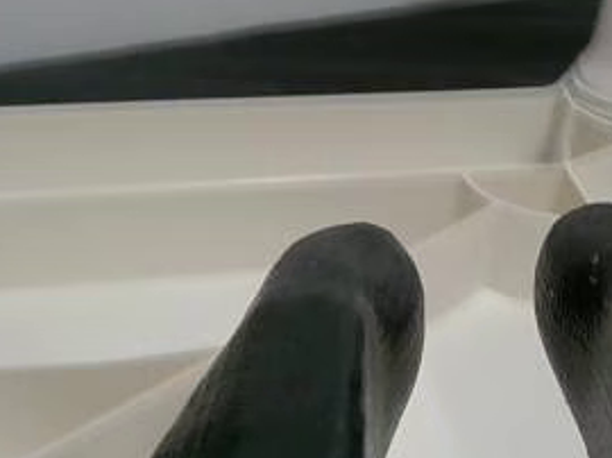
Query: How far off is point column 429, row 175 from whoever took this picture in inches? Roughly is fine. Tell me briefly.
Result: Estimated at 11 inches.
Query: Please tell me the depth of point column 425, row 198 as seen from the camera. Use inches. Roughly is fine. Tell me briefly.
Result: 11 inches from the camera.
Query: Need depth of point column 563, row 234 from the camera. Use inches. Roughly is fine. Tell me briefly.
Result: Looks like 4 inches.
